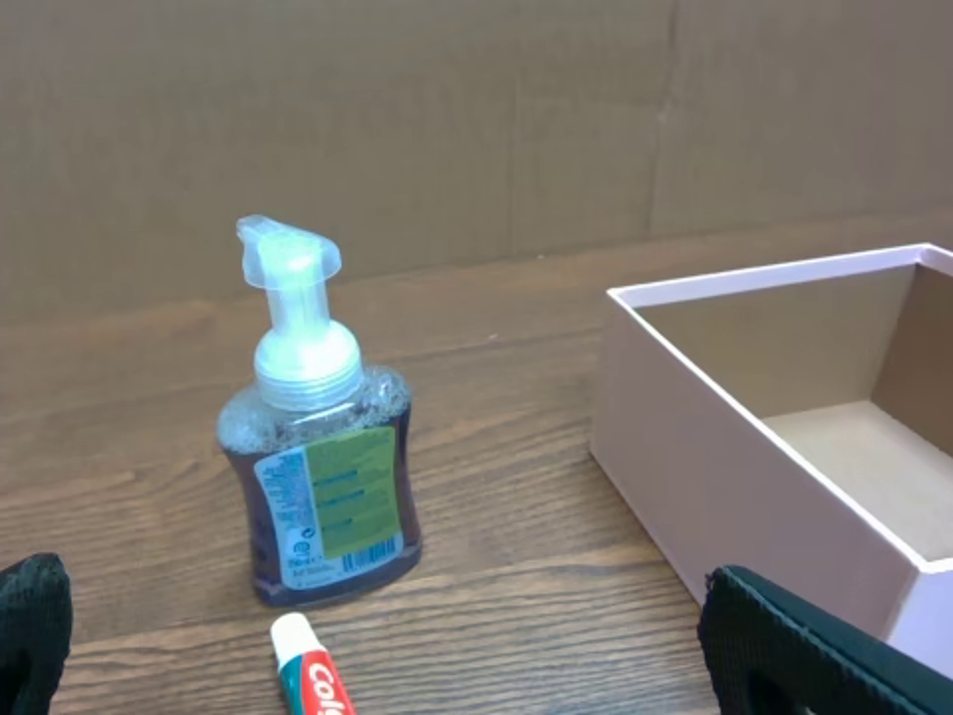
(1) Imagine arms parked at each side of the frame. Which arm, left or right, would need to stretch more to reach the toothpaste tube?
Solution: right
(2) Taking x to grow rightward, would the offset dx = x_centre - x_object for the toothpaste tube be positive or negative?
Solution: positive
